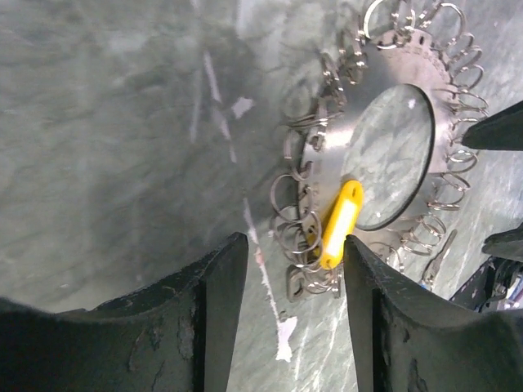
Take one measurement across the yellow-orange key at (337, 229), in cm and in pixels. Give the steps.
True span ≈ 4.9 cm
Endpoints: (323, 268), (357, 181)
Span in pixels = √((357 - 323)² + (268 - 181)²) = 93 px
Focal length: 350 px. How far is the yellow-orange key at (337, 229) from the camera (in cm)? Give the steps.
Distance from the camera = focal length · true span / span in pixels = 350 · 4.9 / 93 = 18.4 cm
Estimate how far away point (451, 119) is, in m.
0.24
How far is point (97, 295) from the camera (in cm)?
12.1
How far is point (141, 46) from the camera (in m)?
0.10
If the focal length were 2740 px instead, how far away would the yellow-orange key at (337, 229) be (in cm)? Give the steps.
Distance from the camera = focal length · true span / span in pixels = 2740 · 4.9 / 93 = 144.4 cm
